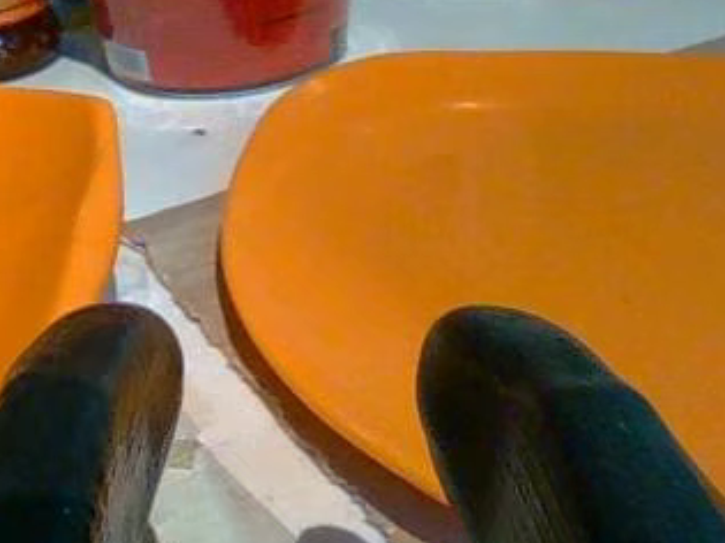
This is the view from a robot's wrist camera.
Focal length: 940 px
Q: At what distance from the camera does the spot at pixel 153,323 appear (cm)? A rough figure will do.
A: Somewhere near 10 cm.
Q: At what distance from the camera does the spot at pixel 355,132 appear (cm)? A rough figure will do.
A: Somewhere near 29 cm.
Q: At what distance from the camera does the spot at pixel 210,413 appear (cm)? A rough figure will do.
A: Somewhere near 20 cm.
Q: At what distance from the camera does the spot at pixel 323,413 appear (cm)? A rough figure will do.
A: Somewhere near 18 cm.
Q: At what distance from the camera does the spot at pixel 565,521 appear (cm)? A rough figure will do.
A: Somewhere near 7 cm.
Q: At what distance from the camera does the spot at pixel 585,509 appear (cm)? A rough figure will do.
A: Somewhere near 7 cm.
